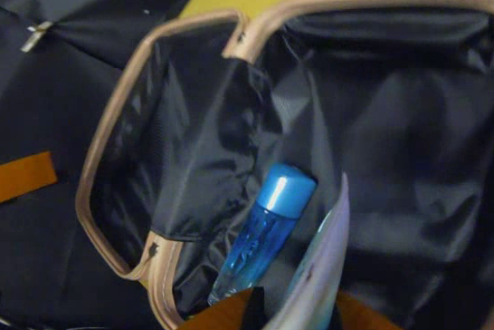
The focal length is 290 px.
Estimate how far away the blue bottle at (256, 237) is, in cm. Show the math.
Actual span ≈ 3.6 cm
Opposite edges: (239, 228), (280, 250)
Span in pixels = √((280 − 239)² + (250 − 228)²) = 47 px
Depth = focal length × actual span / span in pixels = 290 × 3.6 / 47 = 22.2 cm
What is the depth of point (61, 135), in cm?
67.0
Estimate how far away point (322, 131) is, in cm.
23.2
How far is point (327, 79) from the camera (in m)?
0.241
